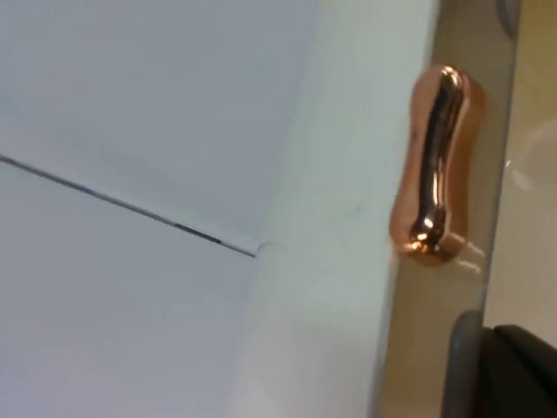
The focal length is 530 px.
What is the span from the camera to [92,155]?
323mm

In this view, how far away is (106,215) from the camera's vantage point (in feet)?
1.11

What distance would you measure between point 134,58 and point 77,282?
0.475ft

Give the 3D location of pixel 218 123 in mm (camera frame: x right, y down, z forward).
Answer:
(-44, -66, 370)

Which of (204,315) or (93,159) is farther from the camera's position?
(204,315)

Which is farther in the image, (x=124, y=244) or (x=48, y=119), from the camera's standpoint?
(x=124, y=244)

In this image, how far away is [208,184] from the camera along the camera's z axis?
0.38 m

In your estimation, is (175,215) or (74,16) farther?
(175,215)

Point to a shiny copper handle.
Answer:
(435, 166)

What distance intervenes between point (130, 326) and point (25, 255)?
9.4 cm

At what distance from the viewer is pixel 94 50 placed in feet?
1.01

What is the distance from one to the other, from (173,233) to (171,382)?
121 mm

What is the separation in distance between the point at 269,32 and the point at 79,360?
259 mm

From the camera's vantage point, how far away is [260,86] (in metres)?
0.38

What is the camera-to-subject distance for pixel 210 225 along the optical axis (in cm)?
39.1

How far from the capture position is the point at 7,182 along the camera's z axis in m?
0.30

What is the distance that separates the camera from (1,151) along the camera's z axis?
0.29 metres

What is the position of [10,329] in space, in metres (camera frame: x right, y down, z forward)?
(-0.161, 0.066, 0.319)
